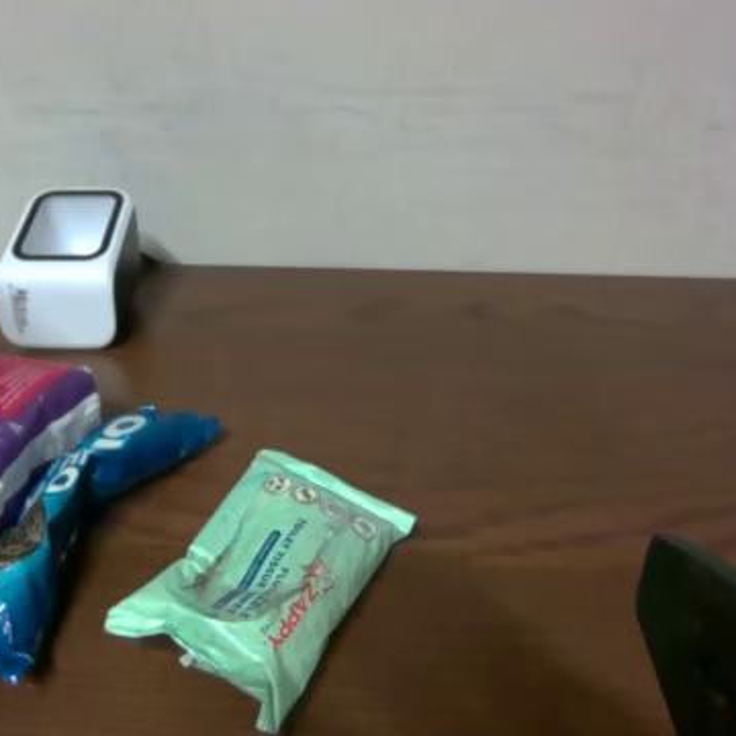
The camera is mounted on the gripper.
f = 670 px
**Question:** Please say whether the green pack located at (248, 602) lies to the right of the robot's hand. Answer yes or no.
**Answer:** no

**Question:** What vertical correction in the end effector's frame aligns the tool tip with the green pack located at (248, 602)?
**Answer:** 11.9cm down

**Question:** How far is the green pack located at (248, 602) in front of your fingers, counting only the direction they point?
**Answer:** 12.3cm

